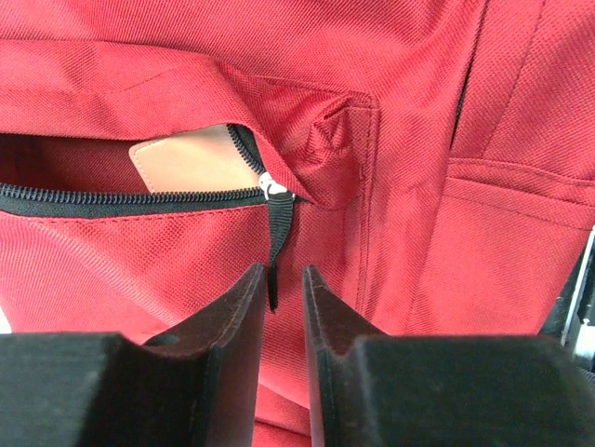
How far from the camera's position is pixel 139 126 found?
175mm

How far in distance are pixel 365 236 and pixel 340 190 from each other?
0.117 ft

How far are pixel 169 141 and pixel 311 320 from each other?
0.413 ft

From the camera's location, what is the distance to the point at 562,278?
159 millimetres

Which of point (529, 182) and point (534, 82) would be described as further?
point (529, 182)

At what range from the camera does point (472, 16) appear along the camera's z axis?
12.3 cm

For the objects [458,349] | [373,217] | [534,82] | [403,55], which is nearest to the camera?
[458,349]

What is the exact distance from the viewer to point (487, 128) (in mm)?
139

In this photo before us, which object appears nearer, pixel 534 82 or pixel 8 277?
pixel 534 82

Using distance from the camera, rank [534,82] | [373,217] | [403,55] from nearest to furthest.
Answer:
1. [534,82]
2. [403,55]
3. [373,217]

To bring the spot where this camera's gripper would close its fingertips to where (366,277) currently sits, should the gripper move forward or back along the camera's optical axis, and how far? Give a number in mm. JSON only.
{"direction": "forward", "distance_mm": 33}

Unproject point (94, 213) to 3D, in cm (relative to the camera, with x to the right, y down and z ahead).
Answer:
(-7.0, -0.5, 12.2)

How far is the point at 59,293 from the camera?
0.19 meters

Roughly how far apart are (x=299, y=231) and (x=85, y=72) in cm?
13.7

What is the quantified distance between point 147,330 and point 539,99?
228mm

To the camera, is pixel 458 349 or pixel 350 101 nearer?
pixel 458 349

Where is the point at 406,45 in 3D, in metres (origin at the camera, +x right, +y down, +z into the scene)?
(0.043, -0.073, 0.144)

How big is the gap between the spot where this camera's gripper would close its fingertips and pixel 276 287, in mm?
7

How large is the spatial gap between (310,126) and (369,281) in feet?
0.28

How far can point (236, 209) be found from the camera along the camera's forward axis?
0.14 meters

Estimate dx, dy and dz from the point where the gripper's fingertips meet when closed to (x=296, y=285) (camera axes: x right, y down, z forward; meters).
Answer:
(0.005, 0.006, 0.006)

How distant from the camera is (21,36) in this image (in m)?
0.18

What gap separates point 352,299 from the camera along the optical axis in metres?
0.18

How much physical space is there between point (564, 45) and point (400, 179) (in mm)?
70

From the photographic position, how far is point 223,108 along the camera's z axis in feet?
0.44

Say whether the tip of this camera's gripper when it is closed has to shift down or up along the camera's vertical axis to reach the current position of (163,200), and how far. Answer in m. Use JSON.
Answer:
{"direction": "up", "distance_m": 0.028}

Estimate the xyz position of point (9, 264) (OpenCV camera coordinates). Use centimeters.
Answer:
(-14.2, 1.8, 17.6)
